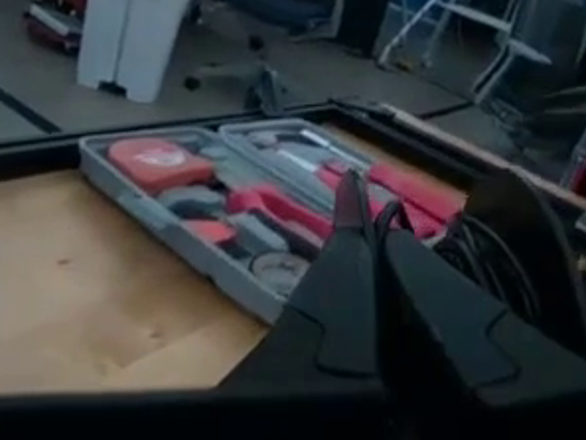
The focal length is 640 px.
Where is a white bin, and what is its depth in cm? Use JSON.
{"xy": [139, 16], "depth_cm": 259.0}
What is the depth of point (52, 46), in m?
3.082
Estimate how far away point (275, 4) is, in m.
3.042
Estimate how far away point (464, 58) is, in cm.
457.4
